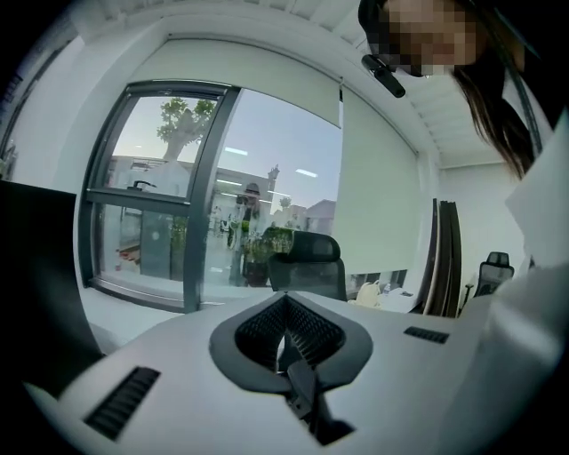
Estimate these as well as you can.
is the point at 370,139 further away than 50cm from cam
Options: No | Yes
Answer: Yes
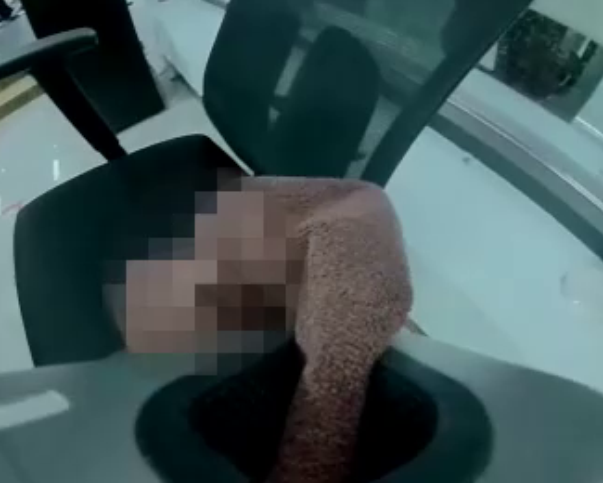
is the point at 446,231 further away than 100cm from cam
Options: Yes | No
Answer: No
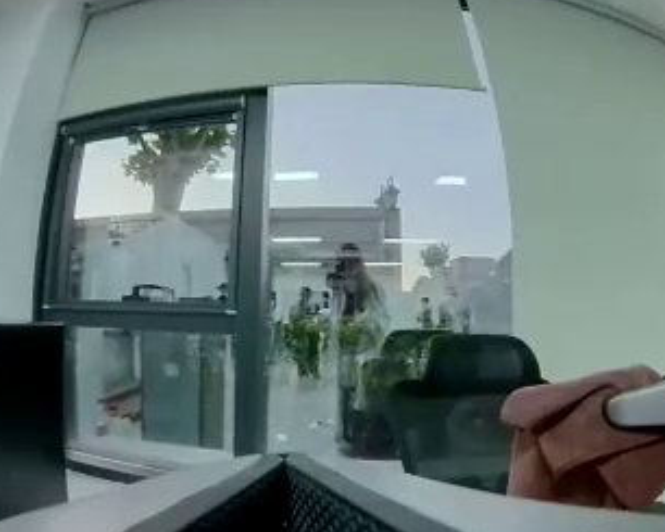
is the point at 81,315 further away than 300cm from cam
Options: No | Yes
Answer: No
